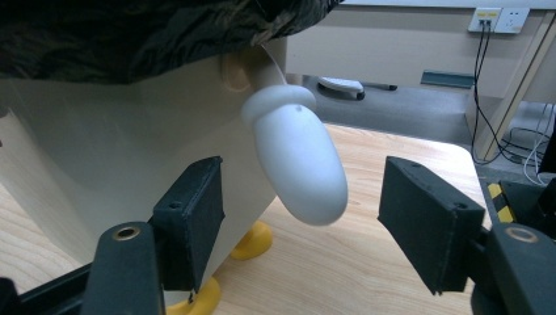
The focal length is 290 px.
true width of the white rounded knob - 25mm
the white rounded knob size along longest axis - 51mm
estimated depth of the white rounded knob - 94mm
